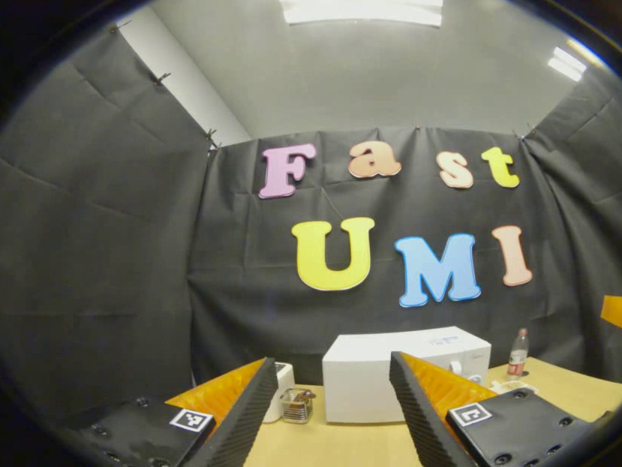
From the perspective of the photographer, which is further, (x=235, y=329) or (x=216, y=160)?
(x=216, y=160)

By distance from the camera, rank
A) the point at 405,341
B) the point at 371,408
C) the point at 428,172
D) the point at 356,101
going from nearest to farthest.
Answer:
the point at 371,408, the point at 405,341, the point at 428,172, the point at 356,101

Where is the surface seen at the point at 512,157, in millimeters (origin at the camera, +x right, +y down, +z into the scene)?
(1228, -574, 1019)

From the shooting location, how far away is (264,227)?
110.2 cm

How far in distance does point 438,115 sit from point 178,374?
130.01 inches

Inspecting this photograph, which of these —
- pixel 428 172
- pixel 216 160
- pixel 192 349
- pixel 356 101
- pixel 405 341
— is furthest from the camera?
pixel 356 101

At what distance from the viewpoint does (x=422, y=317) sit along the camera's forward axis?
83.0cm

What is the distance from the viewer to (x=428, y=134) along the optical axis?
1179 millimetres

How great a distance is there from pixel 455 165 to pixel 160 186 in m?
1.46

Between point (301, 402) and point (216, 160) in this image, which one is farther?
point (216, 160)

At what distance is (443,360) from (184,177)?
133.6 centimetres

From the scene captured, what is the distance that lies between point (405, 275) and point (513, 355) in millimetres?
584

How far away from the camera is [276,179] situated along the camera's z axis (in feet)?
3.98

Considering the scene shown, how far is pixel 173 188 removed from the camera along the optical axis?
99.7cm

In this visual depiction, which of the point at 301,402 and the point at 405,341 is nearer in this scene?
the point at 301,402

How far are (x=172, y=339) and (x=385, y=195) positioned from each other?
1.19m

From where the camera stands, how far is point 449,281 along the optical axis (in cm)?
86.6

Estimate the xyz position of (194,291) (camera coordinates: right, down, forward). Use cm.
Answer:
(-54.4, 29.5, 99.0)

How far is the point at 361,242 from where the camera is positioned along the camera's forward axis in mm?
989

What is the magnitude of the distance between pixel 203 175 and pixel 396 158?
3.445 ft

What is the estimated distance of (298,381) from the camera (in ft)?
2.63

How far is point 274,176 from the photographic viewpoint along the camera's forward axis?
122.3 cm

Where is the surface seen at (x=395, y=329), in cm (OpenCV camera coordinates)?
(33.2, 43.0, 83.2)
